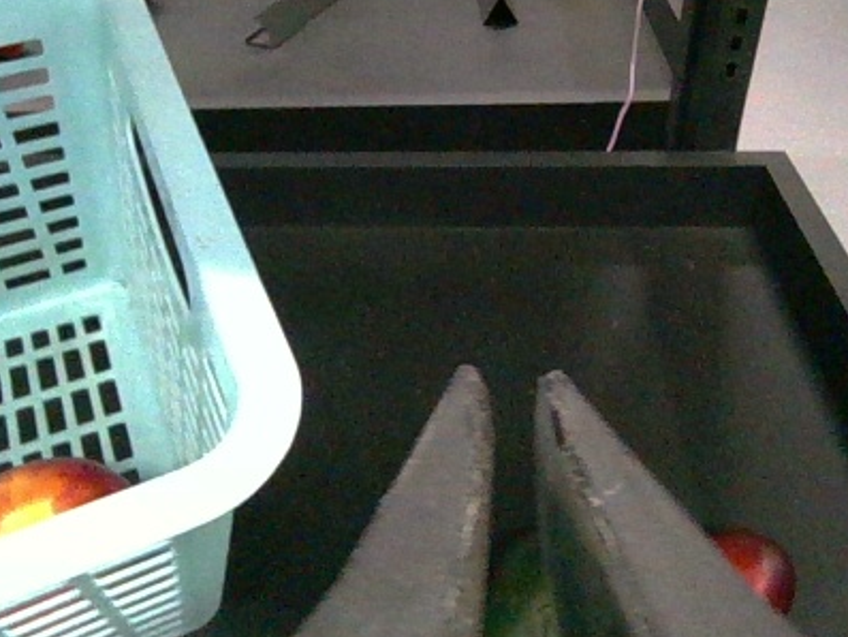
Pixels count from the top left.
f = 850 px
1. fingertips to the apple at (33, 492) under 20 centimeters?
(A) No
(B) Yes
(A)
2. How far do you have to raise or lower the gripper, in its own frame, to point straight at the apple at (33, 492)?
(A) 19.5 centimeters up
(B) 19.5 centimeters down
(B)
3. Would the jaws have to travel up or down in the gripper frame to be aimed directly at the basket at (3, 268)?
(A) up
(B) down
(B)
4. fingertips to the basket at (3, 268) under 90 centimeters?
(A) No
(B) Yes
(B)
